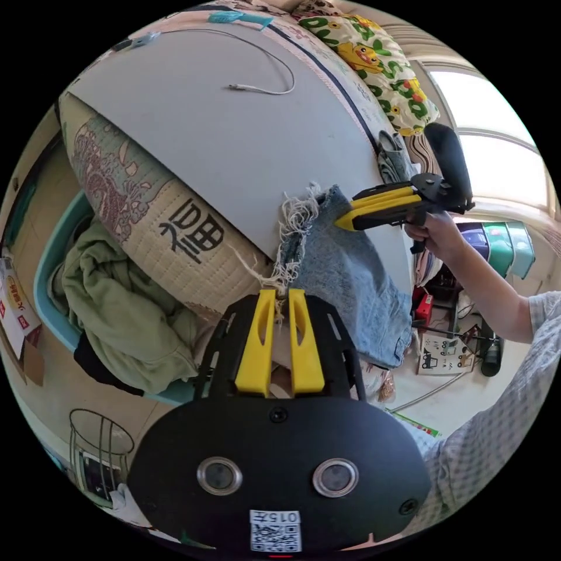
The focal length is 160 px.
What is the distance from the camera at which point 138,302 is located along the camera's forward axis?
20.3cm

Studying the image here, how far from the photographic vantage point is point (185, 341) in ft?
0.839

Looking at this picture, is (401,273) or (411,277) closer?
(401,273)

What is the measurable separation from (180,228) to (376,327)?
44.1 cm

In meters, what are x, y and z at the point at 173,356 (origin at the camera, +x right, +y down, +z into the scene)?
(-0.184, 0.121, 0.227)

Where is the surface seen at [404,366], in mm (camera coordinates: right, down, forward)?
(1342, 885, 1378)

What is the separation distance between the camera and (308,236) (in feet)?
0.616

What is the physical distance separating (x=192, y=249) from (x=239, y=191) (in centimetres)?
7.2

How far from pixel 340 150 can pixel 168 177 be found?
28.3 cm

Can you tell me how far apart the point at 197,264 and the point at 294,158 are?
0.568ft

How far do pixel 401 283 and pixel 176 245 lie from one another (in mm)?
682

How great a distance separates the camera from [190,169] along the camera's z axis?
109 millimetres

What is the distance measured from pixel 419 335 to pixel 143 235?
2023 millimetres

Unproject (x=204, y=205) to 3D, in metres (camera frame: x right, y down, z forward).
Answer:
(-0.073, -0.076, 0.135)

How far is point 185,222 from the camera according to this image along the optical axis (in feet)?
0.432

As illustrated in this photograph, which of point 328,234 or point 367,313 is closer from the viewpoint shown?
point 328,234

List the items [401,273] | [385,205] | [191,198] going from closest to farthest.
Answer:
[191,198] → [385,205] → [401,273]

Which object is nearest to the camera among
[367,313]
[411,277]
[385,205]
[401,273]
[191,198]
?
[191,198]

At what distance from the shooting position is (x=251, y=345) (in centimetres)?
7.8

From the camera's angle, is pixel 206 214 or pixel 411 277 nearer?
pixel 206 214

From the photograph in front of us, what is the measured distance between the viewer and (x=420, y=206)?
0.140m

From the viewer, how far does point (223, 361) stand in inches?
2.70

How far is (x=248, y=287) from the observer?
18.4 centimetres
